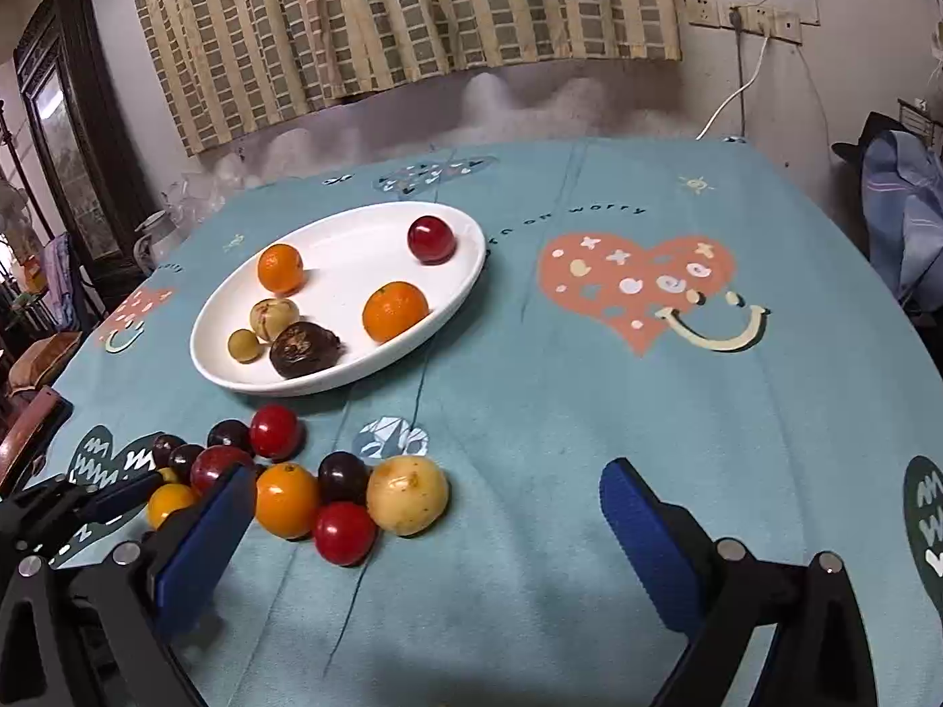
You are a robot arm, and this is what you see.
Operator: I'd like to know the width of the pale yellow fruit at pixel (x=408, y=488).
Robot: Approx. 3.7 cm
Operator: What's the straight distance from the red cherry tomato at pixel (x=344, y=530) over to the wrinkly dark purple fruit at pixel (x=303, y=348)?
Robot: Approx. 13.0 cm
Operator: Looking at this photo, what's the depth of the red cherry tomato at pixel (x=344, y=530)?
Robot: Approx. 17.0 cm
